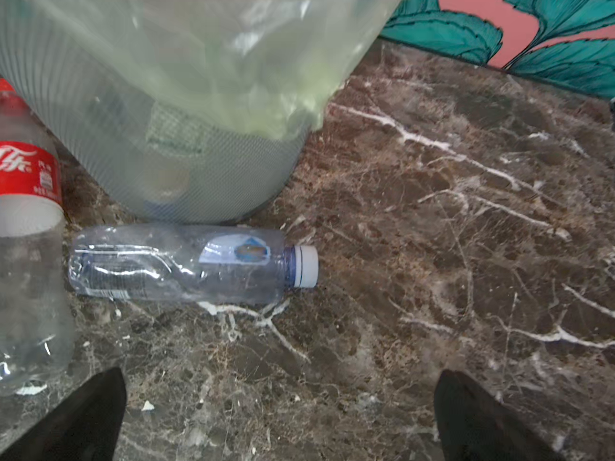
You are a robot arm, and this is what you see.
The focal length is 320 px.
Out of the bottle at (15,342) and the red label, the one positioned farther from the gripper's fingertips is the red label.
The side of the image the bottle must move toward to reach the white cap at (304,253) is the right.
